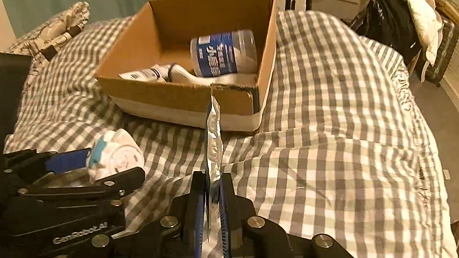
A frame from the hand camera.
Would the right arm have the shorter reach to the tube at [147, 73], if arms stood at the photo's left and right edges?
no
If the tube at [147, 73] and the blue-labelled jar at [224, 53] traded places, would the blue-labelled jar at [224, 53] end up to the left or right of the tube at [147, 73]?
left
